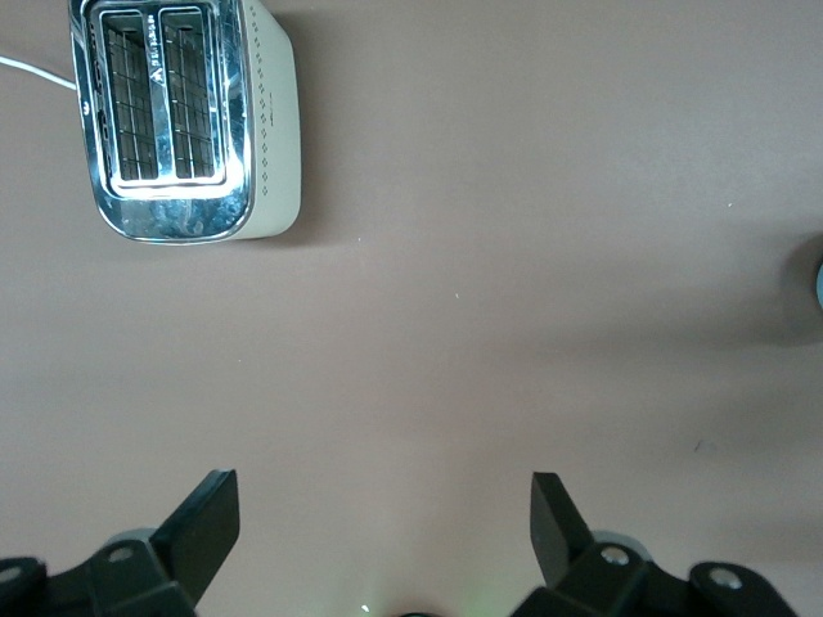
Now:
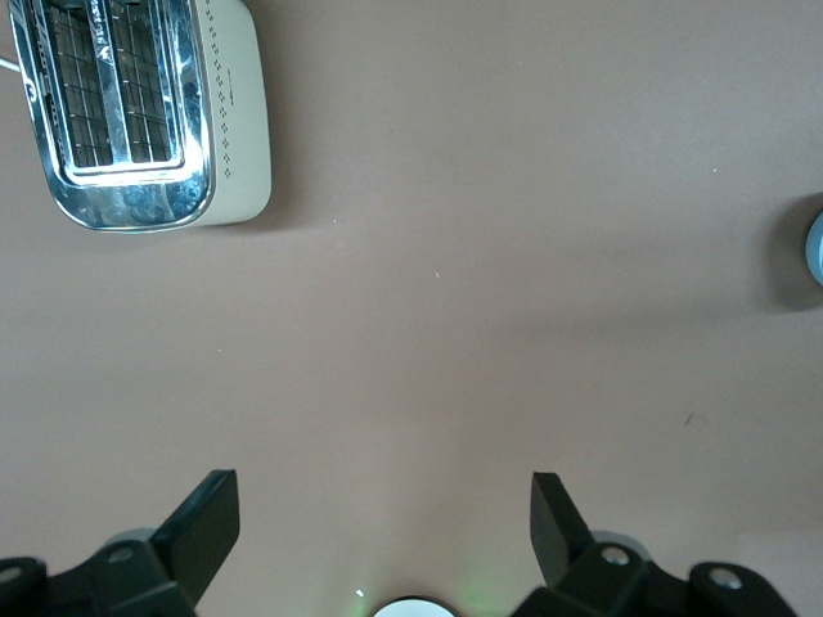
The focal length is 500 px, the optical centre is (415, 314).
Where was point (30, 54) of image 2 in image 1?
[87, 73]
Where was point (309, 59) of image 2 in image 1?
[342, 84]
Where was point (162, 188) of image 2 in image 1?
[203, 203]
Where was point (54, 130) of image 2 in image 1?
[104, 144]
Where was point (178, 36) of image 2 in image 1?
[228, 61]
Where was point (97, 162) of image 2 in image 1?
[140, 175]
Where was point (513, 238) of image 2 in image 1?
[532, 263]
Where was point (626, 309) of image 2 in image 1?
[640, 336]
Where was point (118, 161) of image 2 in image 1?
[163, 176]
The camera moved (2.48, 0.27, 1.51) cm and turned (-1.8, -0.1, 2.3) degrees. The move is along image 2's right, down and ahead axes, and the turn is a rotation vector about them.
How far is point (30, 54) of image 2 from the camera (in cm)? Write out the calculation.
Same point in image 1: (87, 73)
Lens distortion: small
Corrected for the turn = (87, 73) rotated by (1.8, 0.1, -2.3) degrees = (73, 67)
Parallax in x = 73 - 30 = 43 px
Pixels from centre = 73 - 415 = -342 px
Depth = (focal length * move right - pixels from centre * move ahead) / parallax = (500 * 2.48 - (-342) * 1.51) / 43 = (1240 - (-516.42)) / 43 = 1756.42 / 43 = 40.8 cm
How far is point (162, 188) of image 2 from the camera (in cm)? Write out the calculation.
Same point in image 1: (203, 203)
Lens distortion: small
Corrected for the turn = (203, 203) rotated by (1.8, 0.1, -2.3) degrees = (198, 195)
Parallax in x = 198 - 162 = 36 px
Pixels from centre = 198 - 415 = -217 px
Depth = (focal length * move right - pixels from centre * move ahead) / parallax = (500 * 2.48 - (-217) * 1.51) / 36 = (1240 - (-327.67)) / 36 = 1567.67 / 36 = 43.5 cm
